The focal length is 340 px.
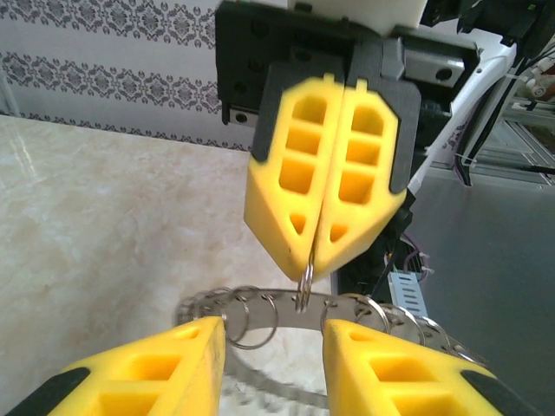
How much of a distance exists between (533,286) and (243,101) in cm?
57.0

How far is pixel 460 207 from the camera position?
0.645 metres

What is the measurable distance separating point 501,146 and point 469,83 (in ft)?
2.012

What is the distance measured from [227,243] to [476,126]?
0.542 metres

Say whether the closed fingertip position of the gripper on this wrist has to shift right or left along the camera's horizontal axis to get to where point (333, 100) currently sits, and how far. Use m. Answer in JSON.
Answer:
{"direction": "right", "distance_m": 0.019}

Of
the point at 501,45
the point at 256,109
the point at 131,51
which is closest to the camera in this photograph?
the point at 256,109

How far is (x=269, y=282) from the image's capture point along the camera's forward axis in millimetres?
465

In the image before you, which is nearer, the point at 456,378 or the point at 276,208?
the point at 456,378

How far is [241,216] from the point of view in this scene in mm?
558

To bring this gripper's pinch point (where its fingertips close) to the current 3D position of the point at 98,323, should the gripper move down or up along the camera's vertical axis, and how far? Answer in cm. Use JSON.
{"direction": "down", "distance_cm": 9.6}

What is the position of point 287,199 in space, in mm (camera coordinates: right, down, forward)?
(5, -3, 103)

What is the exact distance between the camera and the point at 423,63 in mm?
132

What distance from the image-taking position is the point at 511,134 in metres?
0.928

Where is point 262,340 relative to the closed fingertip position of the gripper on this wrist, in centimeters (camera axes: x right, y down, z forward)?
(-1.2, 11.9, 30.9)

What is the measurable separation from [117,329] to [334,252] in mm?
370

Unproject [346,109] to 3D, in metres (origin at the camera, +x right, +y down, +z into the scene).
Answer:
(0.024, -0.033, 0.111)

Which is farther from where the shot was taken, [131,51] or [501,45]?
[131,51]

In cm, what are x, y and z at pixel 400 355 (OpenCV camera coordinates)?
(2.7, 3.1, 7.2)

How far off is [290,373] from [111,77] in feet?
2.206

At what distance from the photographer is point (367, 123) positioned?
0.116 metres

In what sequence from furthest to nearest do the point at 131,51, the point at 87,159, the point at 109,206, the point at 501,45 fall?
the point at 131,51, the point at 87,159, the point at 109,206, the point at 501,45

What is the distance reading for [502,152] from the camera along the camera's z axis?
0.841 m

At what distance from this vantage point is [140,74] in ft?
2.295

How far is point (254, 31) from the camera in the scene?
0.126 metres

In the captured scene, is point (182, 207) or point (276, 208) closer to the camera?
point (276, 208)

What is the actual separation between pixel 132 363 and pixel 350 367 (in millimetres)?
45

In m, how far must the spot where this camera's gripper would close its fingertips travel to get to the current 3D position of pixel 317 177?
0.048
